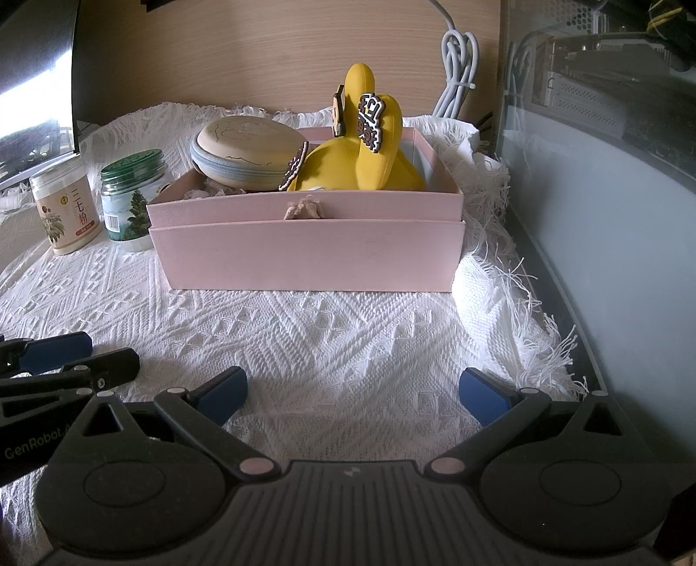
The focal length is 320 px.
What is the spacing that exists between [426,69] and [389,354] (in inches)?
13.47

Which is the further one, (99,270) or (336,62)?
(336,62)

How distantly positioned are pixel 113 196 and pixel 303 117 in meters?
0.254

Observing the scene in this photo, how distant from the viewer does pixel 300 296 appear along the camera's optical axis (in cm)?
20.0

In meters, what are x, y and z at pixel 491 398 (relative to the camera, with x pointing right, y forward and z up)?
(0.047, 0.098, -0.035)

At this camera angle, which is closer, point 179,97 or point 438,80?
point 438,80

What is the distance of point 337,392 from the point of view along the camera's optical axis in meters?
0.145

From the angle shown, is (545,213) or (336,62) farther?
(336,62)

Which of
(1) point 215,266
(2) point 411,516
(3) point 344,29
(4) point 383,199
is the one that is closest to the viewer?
(2) point 411,516

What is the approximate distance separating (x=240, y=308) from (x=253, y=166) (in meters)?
0.097

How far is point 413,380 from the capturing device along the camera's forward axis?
0.493 ft

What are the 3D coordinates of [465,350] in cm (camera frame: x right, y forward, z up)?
(6.0, 16.2, -2.9)

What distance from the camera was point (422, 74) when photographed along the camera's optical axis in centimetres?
31.8

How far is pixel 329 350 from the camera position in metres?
0.166

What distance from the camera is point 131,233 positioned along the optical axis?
233 mm

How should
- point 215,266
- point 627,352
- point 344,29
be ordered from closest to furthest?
1. point 627,352
2. point 215,266
3. point 344,29

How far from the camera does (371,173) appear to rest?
158 millimetres

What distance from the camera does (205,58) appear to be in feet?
1.088

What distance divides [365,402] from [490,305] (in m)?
0.076

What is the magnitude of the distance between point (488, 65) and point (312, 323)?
0.363 metres

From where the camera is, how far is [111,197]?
0.215m

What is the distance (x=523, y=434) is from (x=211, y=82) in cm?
50.2

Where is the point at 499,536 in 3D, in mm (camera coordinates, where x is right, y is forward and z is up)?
(23, 36, -38)
